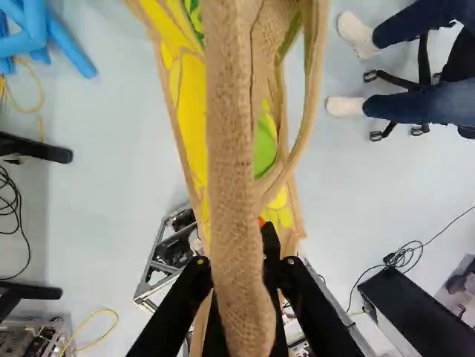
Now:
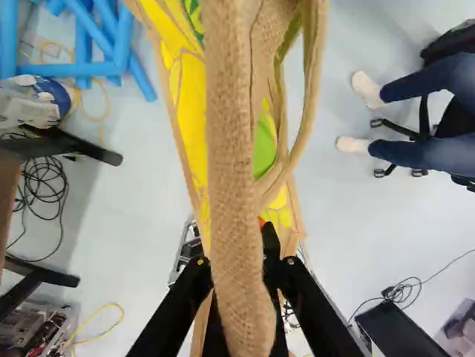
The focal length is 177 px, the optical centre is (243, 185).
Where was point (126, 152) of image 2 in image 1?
[75, 146]
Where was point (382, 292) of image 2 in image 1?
[384, 259]
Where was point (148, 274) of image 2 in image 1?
[134, 275]
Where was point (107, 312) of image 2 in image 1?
[100, 317]
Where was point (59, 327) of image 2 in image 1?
[49, 341]
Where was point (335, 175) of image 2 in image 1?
[327, 144]
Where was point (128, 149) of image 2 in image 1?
[76, 143]
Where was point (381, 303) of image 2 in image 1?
[383, 270]
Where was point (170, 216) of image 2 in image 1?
[145, 212]
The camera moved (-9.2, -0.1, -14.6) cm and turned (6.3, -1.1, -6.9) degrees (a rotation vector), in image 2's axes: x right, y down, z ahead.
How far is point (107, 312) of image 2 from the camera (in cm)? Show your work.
In image 1: (100, 317)
Lens distortion: too large to triangulate
Estimated depth ~ 124.4 cm
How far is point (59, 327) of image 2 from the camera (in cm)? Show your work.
In image 1: (49, 341)
Lens distortion: too large to triangulate
Estimated depth ~ 101.9 cm
